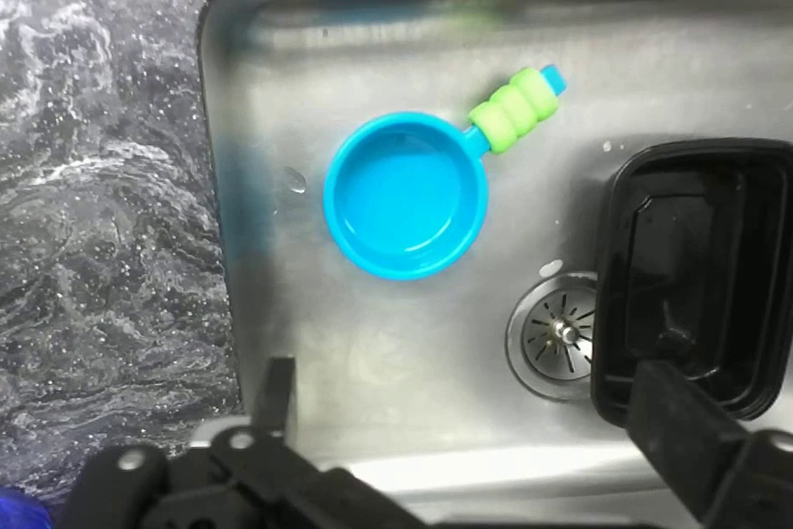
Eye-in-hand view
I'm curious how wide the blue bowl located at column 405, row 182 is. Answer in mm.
about 119 mm
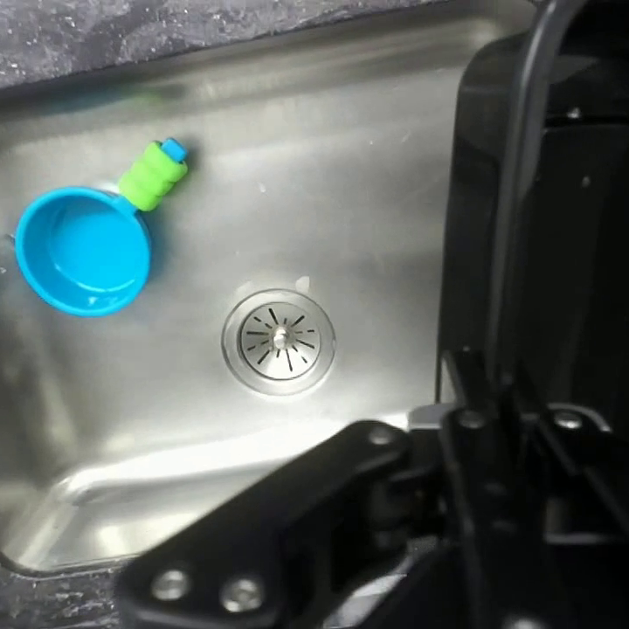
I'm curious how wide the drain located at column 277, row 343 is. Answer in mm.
about 114 mm
